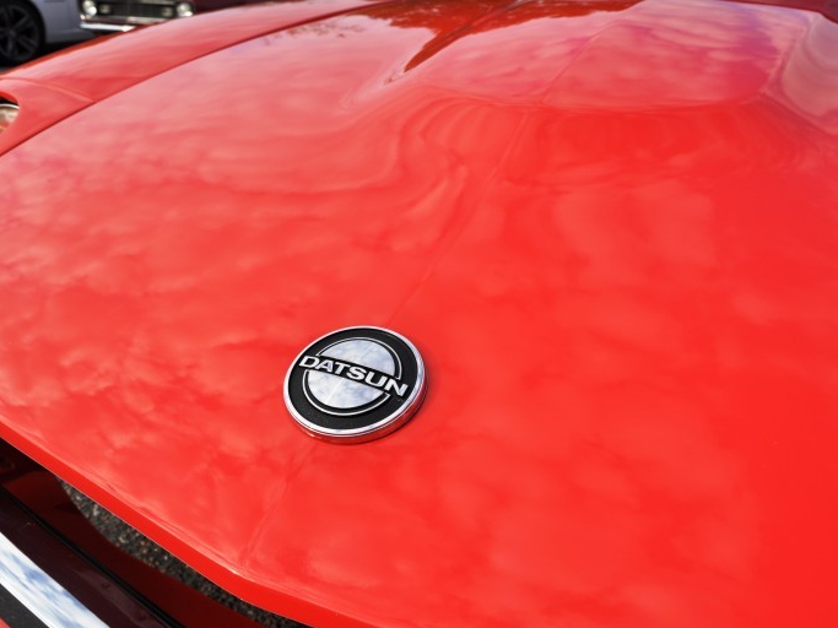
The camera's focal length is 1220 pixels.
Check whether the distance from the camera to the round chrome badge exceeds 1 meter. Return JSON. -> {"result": false}
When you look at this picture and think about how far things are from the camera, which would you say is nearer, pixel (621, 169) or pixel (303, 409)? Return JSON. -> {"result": "pixel (303, 409)"}
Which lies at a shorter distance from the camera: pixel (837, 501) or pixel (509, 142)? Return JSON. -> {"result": "pixel (837, 501)"}
